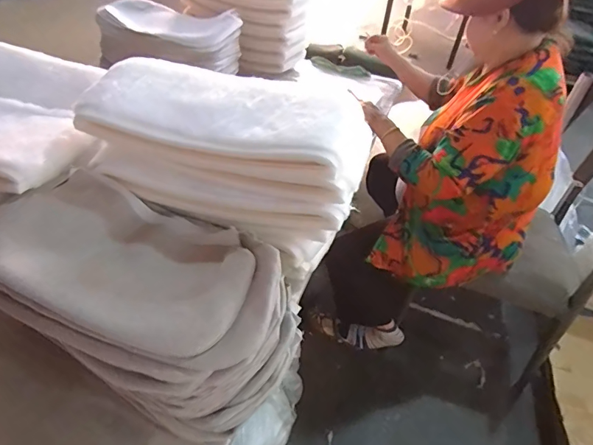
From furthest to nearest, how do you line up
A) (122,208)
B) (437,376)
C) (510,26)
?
(437,376)
(510,26)
(122,208)

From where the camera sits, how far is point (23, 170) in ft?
2.140

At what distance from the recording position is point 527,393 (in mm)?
1511

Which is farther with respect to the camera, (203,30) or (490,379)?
(490,379)

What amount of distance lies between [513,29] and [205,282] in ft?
3.006

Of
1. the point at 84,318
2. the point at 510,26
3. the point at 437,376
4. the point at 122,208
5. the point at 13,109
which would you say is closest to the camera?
the point at 84,318

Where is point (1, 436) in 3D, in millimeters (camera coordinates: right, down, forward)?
(-420, 304, 574)

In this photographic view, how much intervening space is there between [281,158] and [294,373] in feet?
2.968

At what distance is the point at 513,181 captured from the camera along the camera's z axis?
3.601 ft

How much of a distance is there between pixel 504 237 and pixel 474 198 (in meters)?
0.147

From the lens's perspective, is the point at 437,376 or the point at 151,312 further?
the point at 437,376

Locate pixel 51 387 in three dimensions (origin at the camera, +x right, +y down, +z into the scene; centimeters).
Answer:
(-38.9, 26.0, 64.4)

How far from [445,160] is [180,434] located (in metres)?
0.829

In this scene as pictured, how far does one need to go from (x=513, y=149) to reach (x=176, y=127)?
761mm

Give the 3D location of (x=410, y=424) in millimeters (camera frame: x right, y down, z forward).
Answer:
(365, 655, 1422)

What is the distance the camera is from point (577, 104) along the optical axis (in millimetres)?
2394

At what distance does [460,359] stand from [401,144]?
885mm

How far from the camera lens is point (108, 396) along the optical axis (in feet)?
2.084

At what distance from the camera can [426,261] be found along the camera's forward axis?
4.149 feet

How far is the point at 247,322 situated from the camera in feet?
1.851

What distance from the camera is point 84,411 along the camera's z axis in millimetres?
614

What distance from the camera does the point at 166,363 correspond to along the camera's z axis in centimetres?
52.5
